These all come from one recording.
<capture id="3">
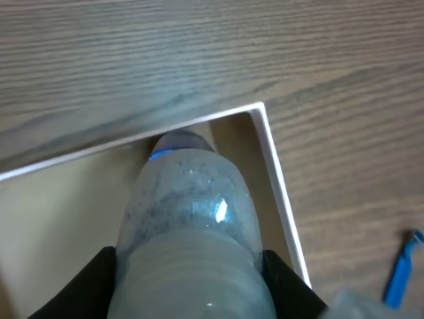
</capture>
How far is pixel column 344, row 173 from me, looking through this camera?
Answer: I'd estimate 10.3 inches.
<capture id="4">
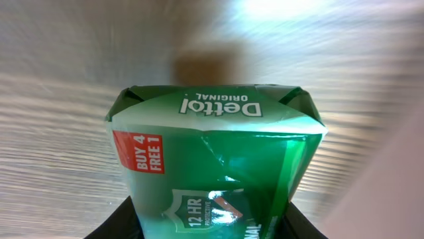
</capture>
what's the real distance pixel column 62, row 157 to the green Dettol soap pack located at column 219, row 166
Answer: Straight line: 5.5 inches.
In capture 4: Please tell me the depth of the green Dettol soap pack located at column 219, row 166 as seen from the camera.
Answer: Around 2.0 inches.
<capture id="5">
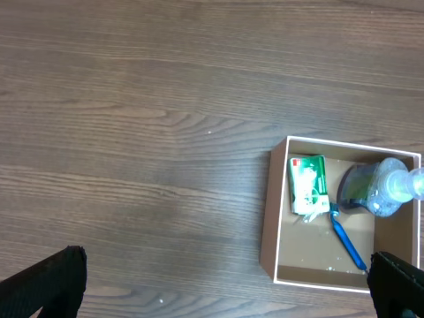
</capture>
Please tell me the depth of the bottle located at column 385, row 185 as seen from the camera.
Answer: It's about 13.5 inches away.
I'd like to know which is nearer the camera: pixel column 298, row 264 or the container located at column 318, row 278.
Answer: The container located at column 318, row 278, by the look of it.
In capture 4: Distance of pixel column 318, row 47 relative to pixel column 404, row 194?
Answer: Looks like 5.9 inches.
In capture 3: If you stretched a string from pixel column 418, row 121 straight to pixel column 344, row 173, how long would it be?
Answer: Around 3.5 inches.
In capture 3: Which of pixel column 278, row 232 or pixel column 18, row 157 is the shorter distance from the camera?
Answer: I'd say pixel column 18, row 157.
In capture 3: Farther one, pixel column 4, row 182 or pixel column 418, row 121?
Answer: It's pixel column 418, row 121.
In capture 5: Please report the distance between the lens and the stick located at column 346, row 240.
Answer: I'd say 17.2 inches.
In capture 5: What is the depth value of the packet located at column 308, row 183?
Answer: 17.0 inches from the camera.
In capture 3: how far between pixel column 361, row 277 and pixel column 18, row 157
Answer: About 12.2 inches, straight-line.
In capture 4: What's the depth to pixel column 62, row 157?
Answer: Looks like 5.7 inches.
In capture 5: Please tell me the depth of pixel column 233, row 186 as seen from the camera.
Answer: Pixel column 233, row 186 sits about 18.1 inches away.
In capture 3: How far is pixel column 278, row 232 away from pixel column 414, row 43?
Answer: 8.3 inches or so.
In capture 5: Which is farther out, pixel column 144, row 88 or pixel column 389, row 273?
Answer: Pixel column 144, row 88 sits farther back.
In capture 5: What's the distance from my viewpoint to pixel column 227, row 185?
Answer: About 18.1 inches.
